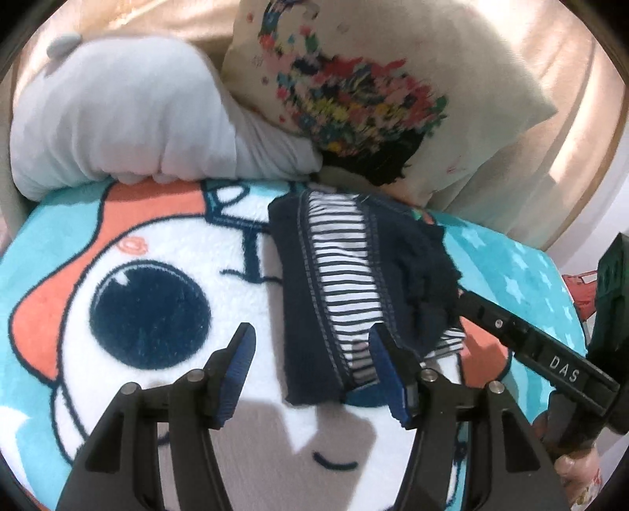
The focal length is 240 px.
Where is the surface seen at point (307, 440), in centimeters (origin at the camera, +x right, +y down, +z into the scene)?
(-0.3, 10.8, 11.8)

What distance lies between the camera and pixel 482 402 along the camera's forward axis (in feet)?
0.186

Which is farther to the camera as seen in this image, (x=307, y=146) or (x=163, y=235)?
(x=307, y=146)

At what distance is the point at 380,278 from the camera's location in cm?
15.3

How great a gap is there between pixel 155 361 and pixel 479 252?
1.332 ft

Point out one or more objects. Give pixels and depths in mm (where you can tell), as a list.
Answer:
- cartoon blanket [138,275]: 157 mm
- navy pants [354,275]: 149 mm
- floral cushion [374,87]: 157 mm
- grey-white pillow [118,118]
- beige curtain [570,138]

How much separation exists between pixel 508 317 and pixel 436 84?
188mm

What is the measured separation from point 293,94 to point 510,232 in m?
0.542

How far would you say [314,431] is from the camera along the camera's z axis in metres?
0.123

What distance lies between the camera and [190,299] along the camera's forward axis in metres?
0.160

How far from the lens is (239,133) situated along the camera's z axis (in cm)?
20.6

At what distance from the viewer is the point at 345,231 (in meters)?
0.159

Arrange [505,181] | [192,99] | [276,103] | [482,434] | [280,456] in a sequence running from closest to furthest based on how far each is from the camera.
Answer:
[482,434] → [280,456] → [192,99] → [276,103] → [505,181]

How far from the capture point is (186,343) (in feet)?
0.456

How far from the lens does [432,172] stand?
0.245 m

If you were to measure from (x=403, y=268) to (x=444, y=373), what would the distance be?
10.4cm

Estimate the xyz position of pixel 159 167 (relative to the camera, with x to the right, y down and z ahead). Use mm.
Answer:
(-156, -98, 196)

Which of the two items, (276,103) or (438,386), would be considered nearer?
(438,386)
